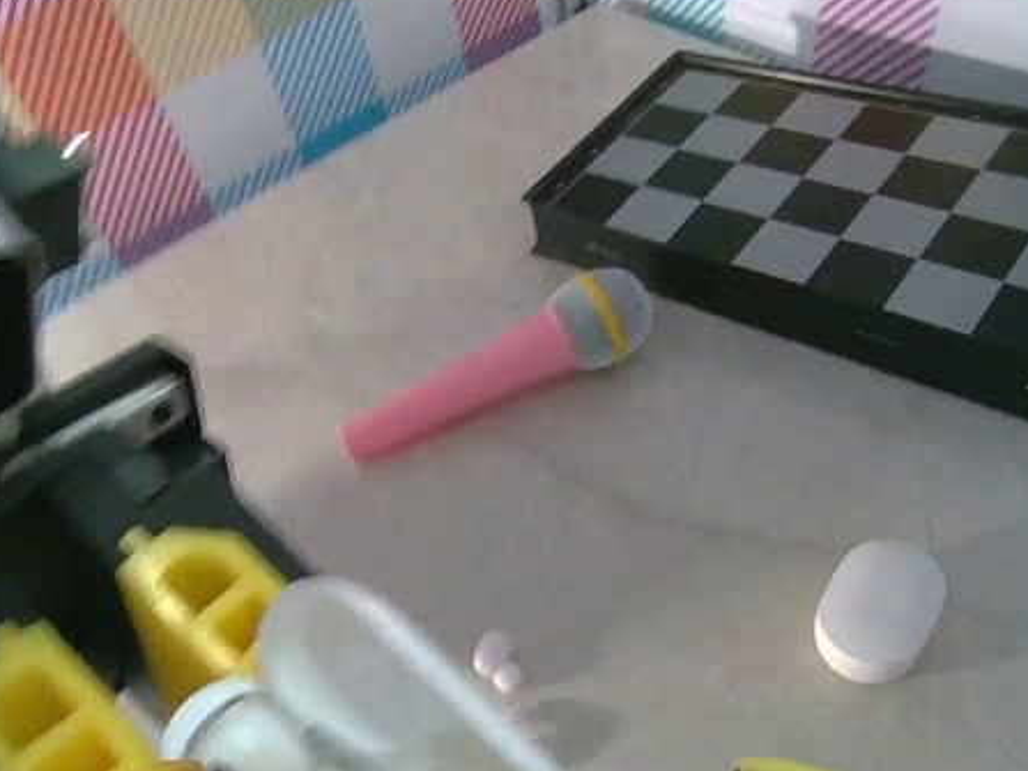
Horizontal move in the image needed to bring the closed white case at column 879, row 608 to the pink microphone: left.
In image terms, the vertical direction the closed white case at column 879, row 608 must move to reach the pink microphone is up.
